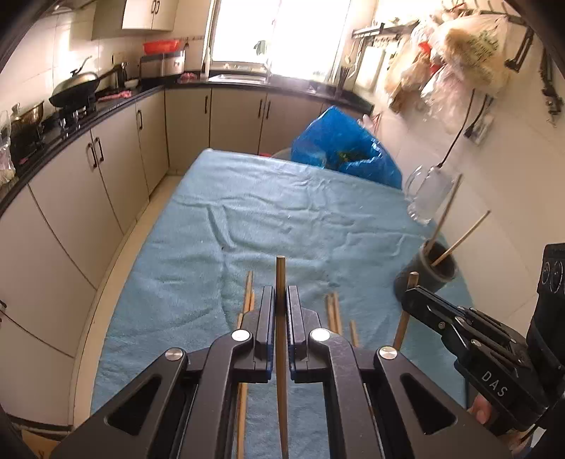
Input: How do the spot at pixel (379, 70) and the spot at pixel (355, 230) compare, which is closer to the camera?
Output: spot at pixel (355, 230)
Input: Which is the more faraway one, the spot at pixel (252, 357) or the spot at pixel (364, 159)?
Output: spot at pixel (364, 159)
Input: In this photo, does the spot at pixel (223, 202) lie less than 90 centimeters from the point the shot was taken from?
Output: Yes.
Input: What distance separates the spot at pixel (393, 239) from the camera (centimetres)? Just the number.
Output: 43.9
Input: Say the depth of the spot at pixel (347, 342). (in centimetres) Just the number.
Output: 7.5
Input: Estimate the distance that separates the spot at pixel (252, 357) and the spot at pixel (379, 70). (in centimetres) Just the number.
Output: 164.7
